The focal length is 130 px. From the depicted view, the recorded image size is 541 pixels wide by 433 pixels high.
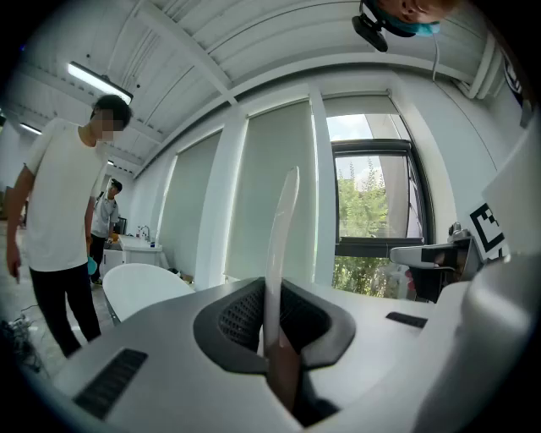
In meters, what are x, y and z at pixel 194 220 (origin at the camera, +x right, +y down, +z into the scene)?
(-1.012, 0.068, 1.554)

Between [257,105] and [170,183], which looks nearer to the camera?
[257,105]

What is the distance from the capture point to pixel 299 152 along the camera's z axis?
42.63 inches

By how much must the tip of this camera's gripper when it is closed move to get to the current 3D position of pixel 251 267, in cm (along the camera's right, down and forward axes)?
(-17.9, 40.9, 96.1)

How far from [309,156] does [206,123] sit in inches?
68.24

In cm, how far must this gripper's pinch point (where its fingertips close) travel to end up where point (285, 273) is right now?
93.2

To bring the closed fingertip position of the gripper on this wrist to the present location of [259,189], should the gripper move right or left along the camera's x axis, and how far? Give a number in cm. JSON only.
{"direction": "left", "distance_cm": 11.2}

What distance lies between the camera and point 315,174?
0.984m

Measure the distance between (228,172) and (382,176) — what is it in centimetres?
148.1

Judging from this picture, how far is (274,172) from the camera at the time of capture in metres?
1.151

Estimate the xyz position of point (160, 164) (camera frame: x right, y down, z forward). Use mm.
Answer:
(-2540, -1166, 2277)

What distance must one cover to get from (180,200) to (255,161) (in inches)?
56.40

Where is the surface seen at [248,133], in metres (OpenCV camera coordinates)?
(-0.272, -1.016, 1.412)

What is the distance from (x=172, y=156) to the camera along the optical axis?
2.167 metres

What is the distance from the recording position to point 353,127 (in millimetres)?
1023

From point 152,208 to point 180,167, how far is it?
3.315 ft

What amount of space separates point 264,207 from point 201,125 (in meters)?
1.825

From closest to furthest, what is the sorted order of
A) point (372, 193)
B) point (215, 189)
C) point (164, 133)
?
point (372, 193) → point (215, 189) → point (164, 133)

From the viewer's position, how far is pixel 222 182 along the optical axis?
1.195 meters

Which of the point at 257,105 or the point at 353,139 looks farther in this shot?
the point at 257,105

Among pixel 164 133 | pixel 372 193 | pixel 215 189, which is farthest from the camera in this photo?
pixel 164 133

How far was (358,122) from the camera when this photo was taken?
39.60 inches

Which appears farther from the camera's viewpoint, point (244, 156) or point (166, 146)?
point (166, 146)

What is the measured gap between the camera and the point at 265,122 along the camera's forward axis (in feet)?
4.383

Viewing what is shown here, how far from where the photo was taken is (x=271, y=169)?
1168mm

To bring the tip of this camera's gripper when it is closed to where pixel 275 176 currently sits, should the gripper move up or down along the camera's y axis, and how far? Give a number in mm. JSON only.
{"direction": "up", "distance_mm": 409}

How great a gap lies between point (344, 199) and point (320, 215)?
18.64 inches
